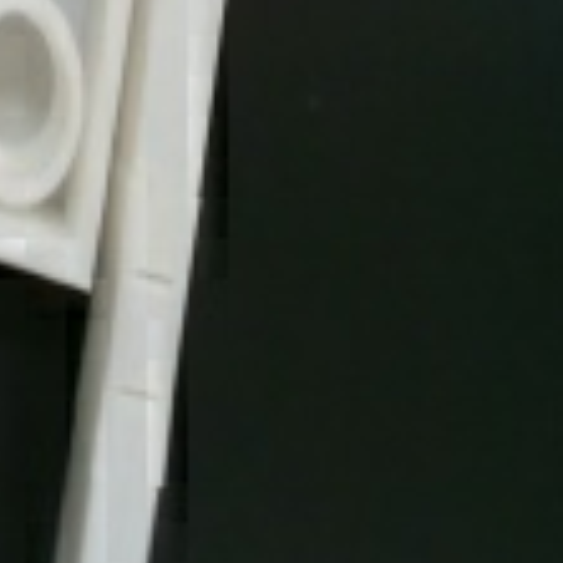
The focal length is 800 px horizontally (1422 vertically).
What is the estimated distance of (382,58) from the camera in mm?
278

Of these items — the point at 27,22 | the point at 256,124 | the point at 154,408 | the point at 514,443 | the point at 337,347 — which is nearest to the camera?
the point at 27,22

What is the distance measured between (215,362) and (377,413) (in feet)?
0.217

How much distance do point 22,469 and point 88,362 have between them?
33 mm

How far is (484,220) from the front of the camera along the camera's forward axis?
30.6 centimetres

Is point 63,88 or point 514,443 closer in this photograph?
point 63,88

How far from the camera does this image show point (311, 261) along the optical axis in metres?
0.279

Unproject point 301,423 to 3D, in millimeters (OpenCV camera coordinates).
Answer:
(7, 29, 287)

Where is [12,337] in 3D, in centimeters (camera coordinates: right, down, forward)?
(-8.2, 1.0, 23.9)

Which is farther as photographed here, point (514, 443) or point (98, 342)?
point (514, 443)

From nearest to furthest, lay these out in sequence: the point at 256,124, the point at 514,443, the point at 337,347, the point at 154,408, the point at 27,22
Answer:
the point at 27,22 → the point at 154,408 → the point at 256,124 → the point at 337,347 → the point at 514,443

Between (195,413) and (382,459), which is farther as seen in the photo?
(382,459)

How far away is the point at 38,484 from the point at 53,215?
0.061 m

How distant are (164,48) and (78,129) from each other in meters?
0.027

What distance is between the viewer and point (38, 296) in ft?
0.788

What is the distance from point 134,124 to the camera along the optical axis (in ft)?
0.712

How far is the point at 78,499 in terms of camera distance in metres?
0.232

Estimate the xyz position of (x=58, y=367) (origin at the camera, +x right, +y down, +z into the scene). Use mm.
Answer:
(-70, 15, 246)

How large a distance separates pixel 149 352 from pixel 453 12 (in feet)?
0.428

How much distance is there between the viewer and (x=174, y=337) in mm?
229

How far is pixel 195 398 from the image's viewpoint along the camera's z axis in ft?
0.881

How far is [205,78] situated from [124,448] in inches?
2.52

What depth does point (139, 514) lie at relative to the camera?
0.233 m
